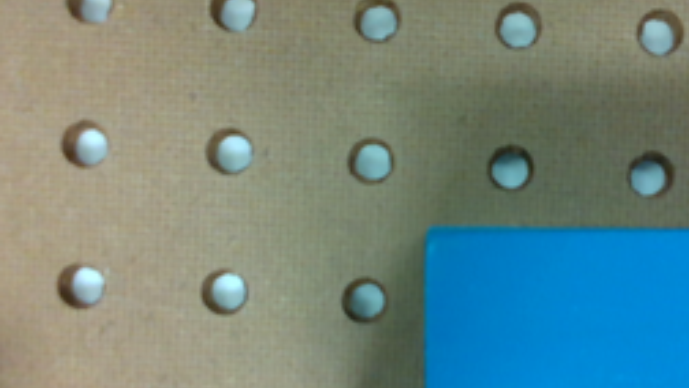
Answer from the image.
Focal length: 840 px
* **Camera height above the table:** 15 cm
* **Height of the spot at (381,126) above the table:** 0 cm
